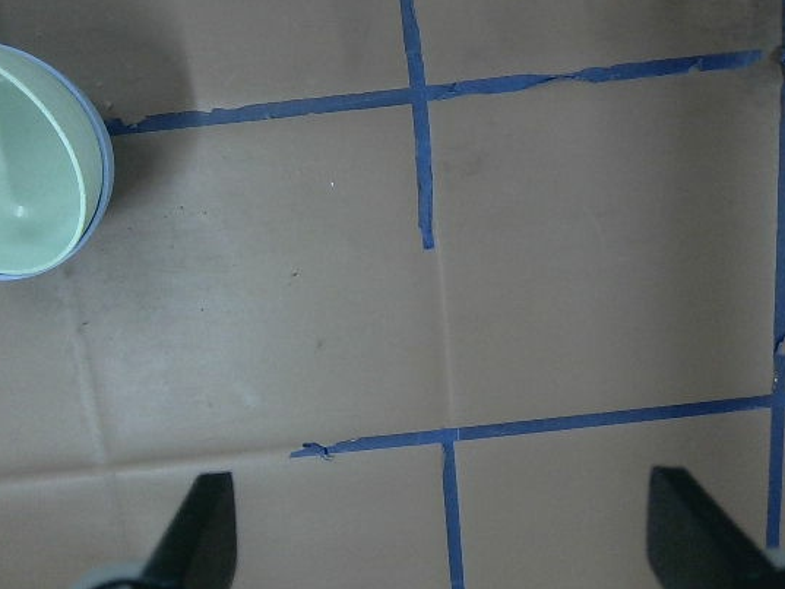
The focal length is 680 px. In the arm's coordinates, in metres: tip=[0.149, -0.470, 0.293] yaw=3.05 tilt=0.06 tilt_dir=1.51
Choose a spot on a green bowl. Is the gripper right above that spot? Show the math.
Green bowl: pixel (9, 157)
Where the gripper would land: (406, 258)
Offset right in the picture ≈ -0.246 m
Offset up in the picture ≈ 0.074 m
Picture right, in the arm's axes = (cos(yaw), sin(yaw)) = (cos(3.05), sin(3.05)) = (-0.996, 0.091)
Picture up, in the arm's axes = (-sin(yaw), cos(yaw)) = (-0.091, -0.996)
Move = offset right · picture right + offset up · picture up = -0.246 · (-0.996, 0.091) + 0.074 · (-0.091, -0.996) = (0.238, -0.096) m
New position = tip + move = (0.149, -0.470) + (0.238, -0.096) = (0.387, -0.566) m
Distance to move = √(0.238² + (-0.096)²) = 0.257 m
Lined up (within 0.02 m)? 0.257 ≥ 0.02, so no
